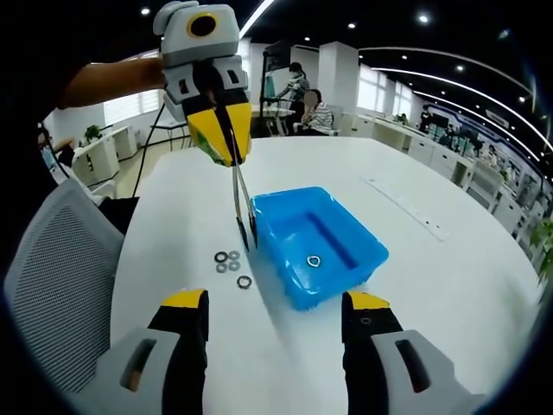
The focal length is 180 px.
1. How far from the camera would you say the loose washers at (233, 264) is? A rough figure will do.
Approximately 9in.
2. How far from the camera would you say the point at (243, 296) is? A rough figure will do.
Approximately 8in.
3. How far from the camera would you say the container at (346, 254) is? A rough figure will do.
Approximately 9in.
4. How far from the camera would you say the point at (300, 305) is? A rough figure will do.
Approximately 7in.
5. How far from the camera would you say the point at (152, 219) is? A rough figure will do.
Approximately 11in.
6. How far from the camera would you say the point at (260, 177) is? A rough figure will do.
Approximately 17in.
